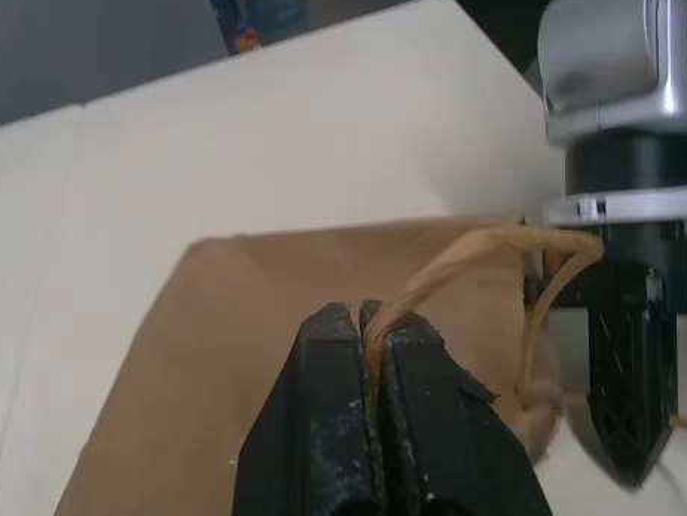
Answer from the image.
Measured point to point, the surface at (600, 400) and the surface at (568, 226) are 6.9cm apart.
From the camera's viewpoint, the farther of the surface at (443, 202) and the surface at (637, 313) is the surface at (443, 202).
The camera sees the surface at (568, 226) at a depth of 23.0cm.
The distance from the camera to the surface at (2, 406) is 33.5cm.
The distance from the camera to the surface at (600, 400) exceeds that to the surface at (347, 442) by 17.1cm.
